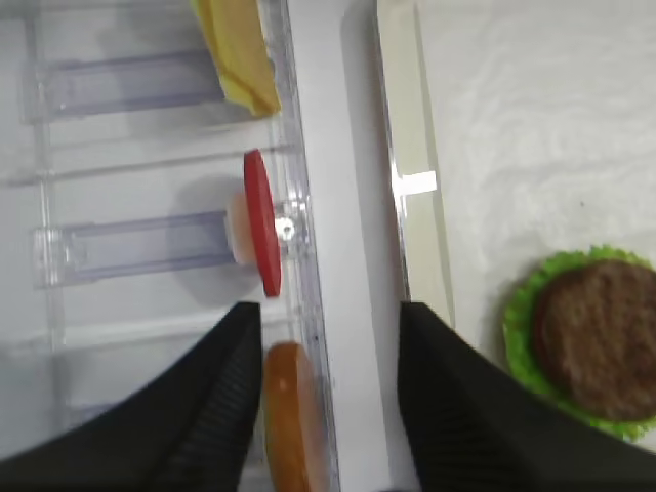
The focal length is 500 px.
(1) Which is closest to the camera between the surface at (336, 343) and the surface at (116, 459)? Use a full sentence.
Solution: Of the surface at (116, 459) and the surface at (336, 343), the one nearer the lens is the surface at (116, 459).
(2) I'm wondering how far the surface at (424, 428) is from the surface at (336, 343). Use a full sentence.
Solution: The vector from the surface at (336, 343) to the surface at (424, 428) has a length of 24.2 centimeters.
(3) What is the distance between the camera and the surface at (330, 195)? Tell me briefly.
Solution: The surface at (330, 195) is at a depth of 34.0 centimeters.
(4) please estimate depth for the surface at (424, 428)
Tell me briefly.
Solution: The surface at (424, 428) sits 9.7 centimeters from the camera.
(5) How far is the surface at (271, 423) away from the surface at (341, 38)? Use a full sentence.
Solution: distance from the surface at (271, 423) to the surface at (341, 38) is roughly 24.9 centimeters
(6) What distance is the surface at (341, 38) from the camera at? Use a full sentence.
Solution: Measured from the camera, the surface at (341, 38) is 34.6 centimeters away.
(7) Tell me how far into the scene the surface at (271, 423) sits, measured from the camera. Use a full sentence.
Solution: Relative to the camera, the surface at (271, 423) sits at a depth of 23.9 centimeters.
